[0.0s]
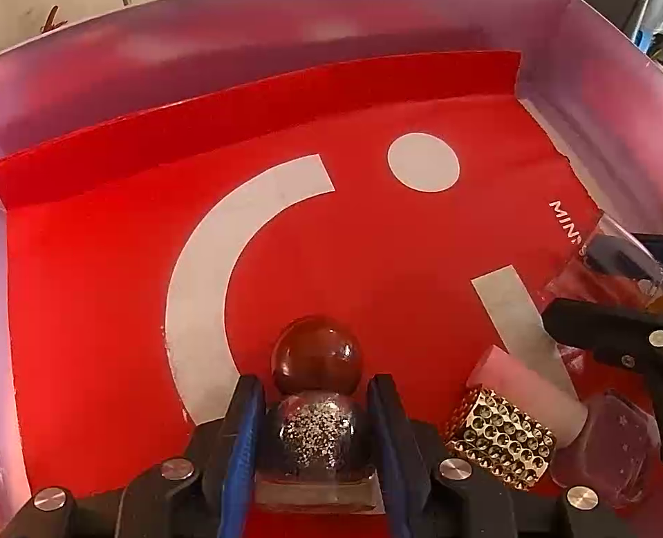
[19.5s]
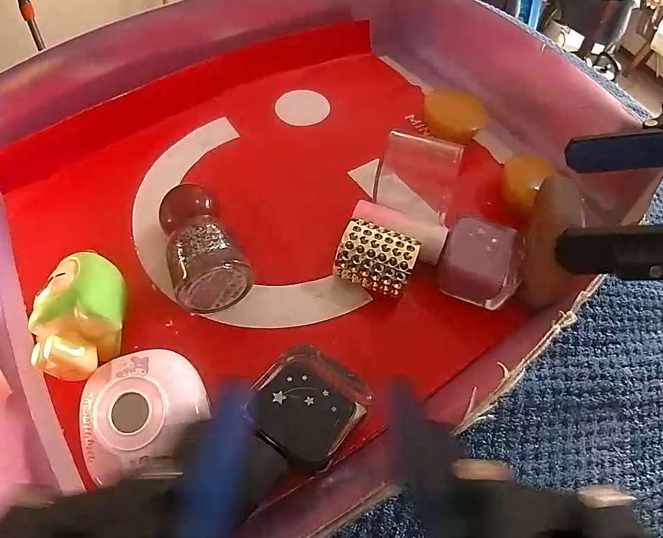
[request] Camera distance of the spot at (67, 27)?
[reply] 0.901 meters
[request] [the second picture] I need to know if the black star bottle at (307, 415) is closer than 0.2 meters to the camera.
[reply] yes
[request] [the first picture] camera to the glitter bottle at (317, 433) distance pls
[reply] 0.098 meters
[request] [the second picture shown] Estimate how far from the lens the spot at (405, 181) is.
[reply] 0.180 meters
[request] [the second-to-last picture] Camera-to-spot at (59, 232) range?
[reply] 0.142 meters
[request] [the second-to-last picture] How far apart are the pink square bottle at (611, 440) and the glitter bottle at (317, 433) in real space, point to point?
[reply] 0.096 meters
